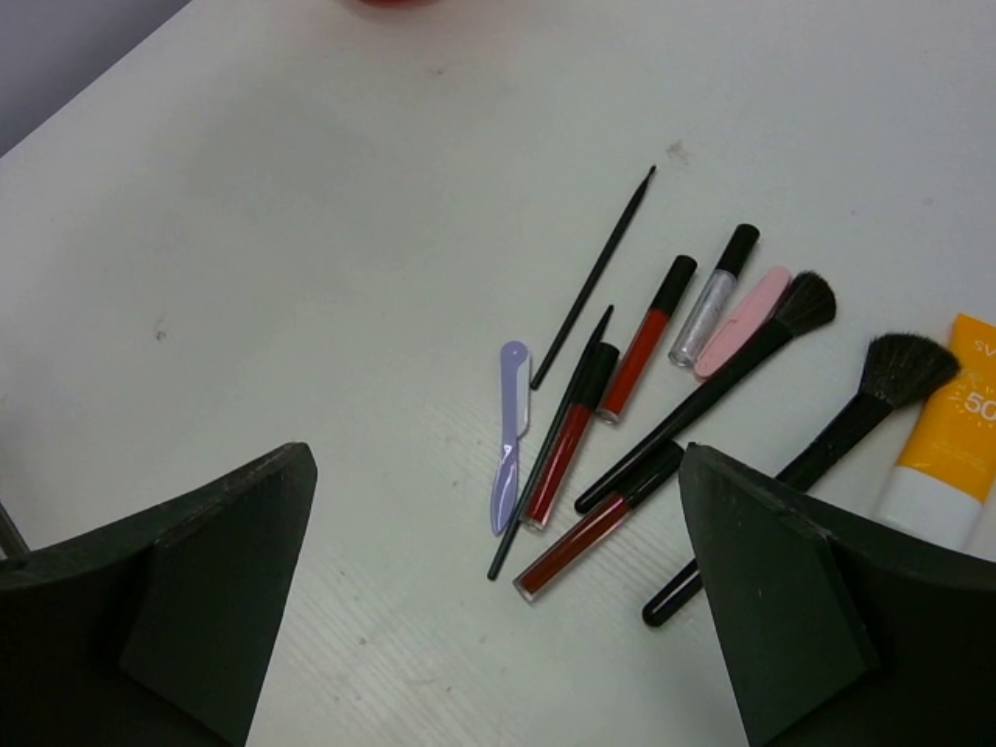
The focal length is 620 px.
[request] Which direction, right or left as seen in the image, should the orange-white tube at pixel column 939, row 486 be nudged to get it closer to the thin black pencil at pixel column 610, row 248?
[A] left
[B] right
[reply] [A]
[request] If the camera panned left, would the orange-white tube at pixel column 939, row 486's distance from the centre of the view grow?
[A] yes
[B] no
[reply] [A]
